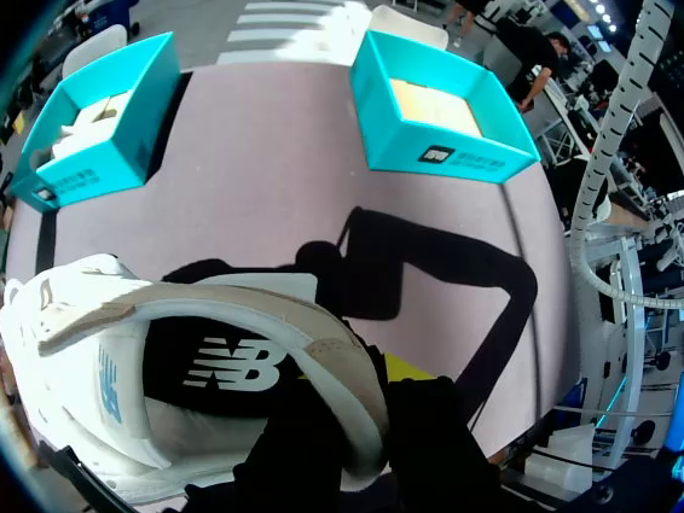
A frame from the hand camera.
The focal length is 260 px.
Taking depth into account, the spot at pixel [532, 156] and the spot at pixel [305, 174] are 47 cm apart.
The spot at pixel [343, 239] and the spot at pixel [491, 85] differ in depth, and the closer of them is the spot at pixel [343, 239].
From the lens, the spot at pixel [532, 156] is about 40 cm away.
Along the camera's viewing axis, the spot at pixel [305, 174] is 41 cm out.
